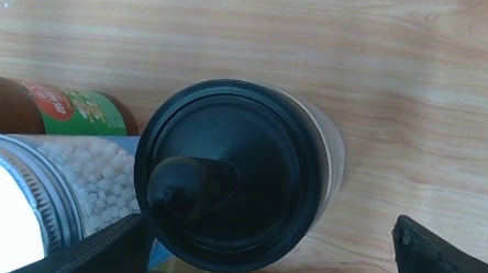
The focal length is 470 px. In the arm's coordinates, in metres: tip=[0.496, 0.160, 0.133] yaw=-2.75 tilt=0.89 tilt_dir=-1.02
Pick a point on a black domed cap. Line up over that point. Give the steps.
Black domed cap: at (230, 157)
Going straight down, the gripper lands at: (267, 224)
Error right in the picture ≈ -0.011 m
Error up in the picture ≈ 0.021 m
Picture right, in the arm's axes = (cos(yaw), sin(yaw)) = (cos(-2.75), sin(-2.75)) = (-0.924, -0.382)
Picture up, in the arm's axes = (-sin(yaw), cos(yaw)) = (0.382, -0.924)
Move = error right × picture right + error up × picture up = -0.011 × (-0.924, -0.382) + 0.021 × (0.382, -0.924) = (0.018, -0.015) m
New position = tip + move = (0.496, 0.160) + (0.018, -0.015) = (0.514, 0.145) m
Distance to move = √(0.018² + (-0.015)²) = 0.023 m
Lined up before moving (within 0.02 m)? 0.023 ≥ 0.02, so no
